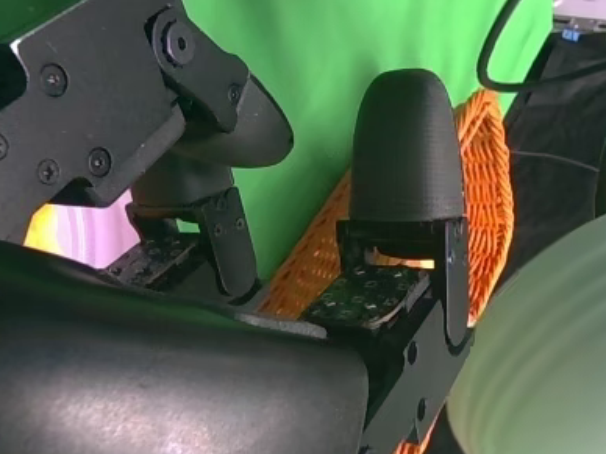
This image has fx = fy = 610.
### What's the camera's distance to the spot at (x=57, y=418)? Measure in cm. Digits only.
6.6

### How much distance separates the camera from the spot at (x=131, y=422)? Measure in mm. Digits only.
71

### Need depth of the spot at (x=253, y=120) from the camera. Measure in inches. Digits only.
5.4

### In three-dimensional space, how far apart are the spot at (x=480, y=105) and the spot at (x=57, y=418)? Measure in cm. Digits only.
36.0

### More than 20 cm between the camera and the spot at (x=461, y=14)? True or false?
True

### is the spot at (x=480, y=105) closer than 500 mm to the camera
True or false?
True

